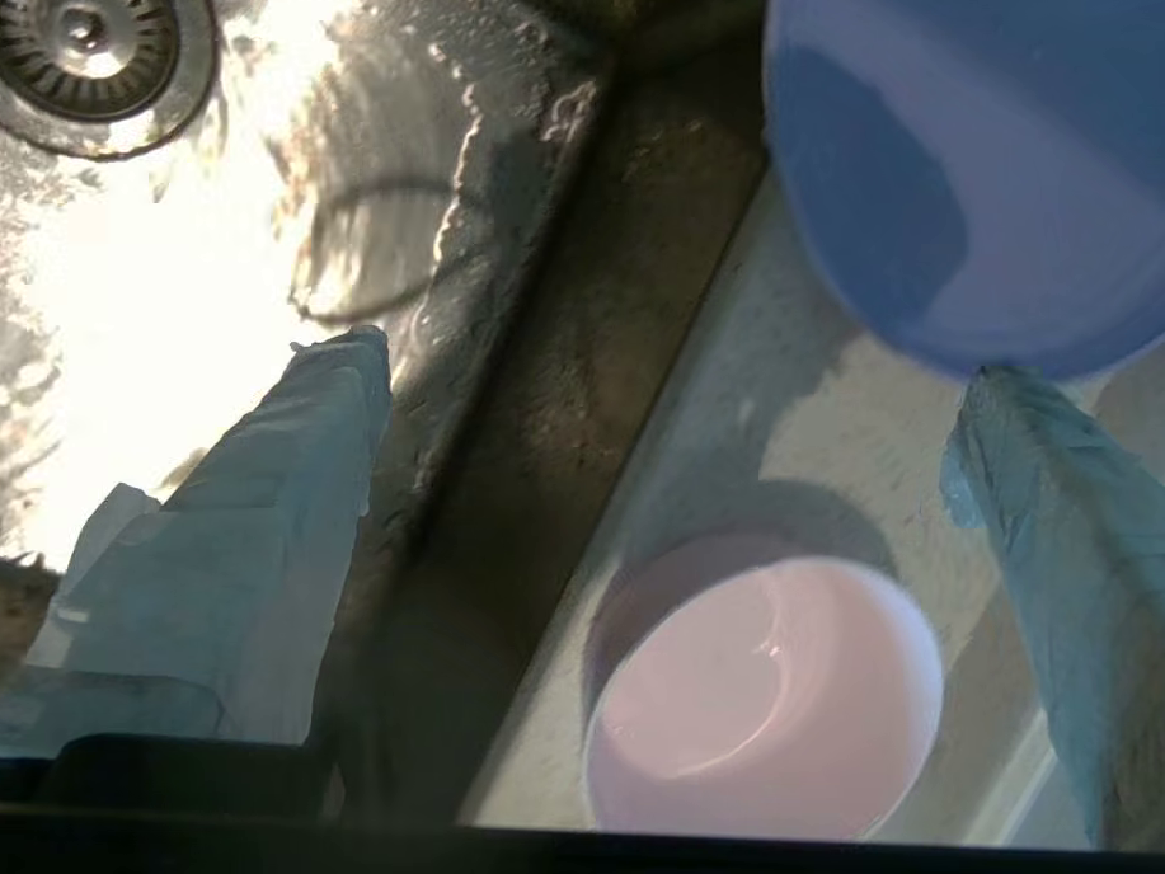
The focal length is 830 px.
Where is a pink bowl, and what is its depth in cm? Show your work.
Location: (767, 703)
Edge pixels: (603, 689), (942, 702)
Span in the image = sqrt((942 - 603)^2 + (702 - 689)^2) = 339 px
Real span: about 11.7 cm
Distance from the camera = focal length * real span / span in the image = 830 * 11.7 / 339 = 28.6 cm
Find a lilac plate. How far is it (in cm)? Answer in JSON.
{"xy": [1053, 150], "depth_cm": 26.0}
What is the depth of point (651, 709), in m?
0.289
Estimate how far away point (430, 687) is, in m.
0.382
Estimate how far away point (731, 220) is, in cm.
27.9
